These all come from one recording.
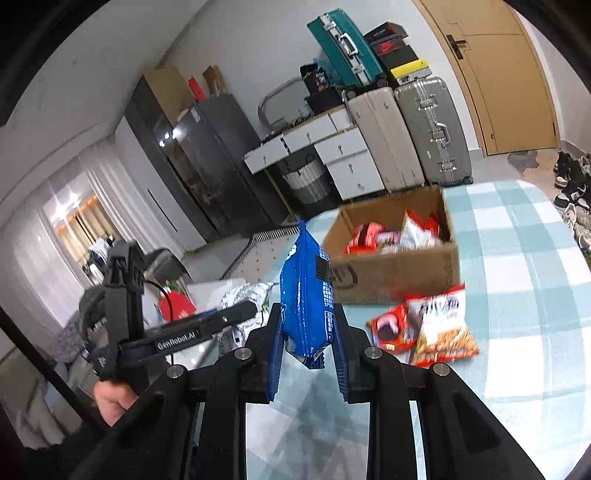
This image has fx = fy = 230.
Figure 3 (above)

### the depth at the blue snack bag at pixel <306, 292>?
That's 0.112 m.

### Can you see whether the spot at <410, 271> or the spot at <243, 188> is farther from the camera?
Probably the spot at <243, 188>.

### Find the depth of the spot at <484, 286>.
That's 0.272 m.

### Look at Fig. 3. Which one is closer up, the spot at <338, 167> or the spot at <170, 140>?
The spot at <338, 167> is nearer.

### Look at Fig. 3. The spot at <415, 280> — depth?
Looks like 0.285 m.

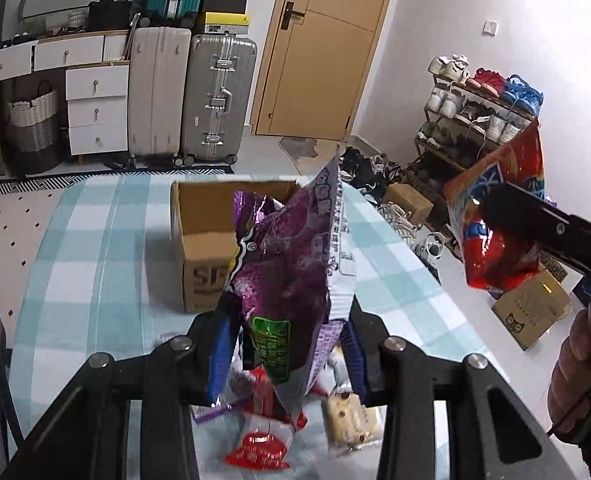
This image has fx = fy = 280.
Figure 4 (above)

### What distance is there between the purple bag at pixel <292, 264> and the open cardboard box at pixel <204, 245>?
About 0.449 m apart.

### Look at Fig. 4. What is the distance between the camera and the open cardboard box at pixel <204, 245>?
Somewhere near 0.514 m.

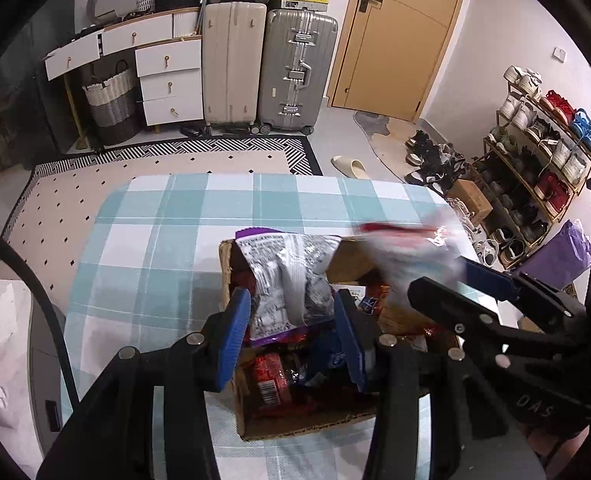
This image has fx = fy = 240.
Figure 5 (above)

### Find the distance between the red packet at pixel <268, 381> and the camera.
I'd estimate 0.206 m.

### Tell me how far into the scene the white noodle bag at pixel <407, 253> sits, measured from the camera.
Looks like 0.137 m.

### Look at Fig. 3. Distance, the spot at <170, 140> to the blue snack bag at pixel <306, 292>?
Approximately 3.019 m.

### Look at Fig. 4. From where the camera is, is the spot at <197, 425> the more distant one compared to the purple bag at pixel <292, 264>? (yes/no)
yes

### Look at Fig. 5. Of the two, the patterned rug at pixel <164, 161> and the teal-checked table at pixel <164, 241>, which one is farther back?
I'd go with the patterned rug.

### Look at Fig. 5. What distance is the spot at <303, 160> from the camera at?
Somewhere near 1.382 m.

